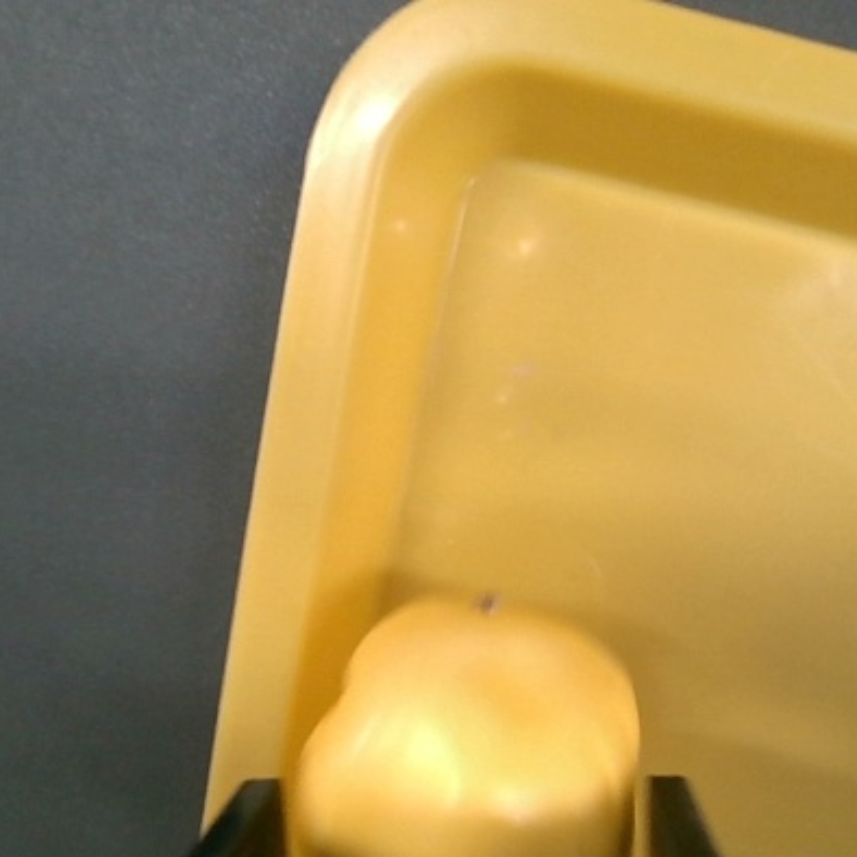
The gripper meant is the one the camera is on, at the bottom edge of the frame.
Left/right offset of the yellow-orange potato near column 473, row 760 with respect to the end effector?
Right: 0.1 inches
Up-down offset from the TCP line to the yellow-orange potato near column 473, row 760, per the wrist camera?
Up: 1.0 inches
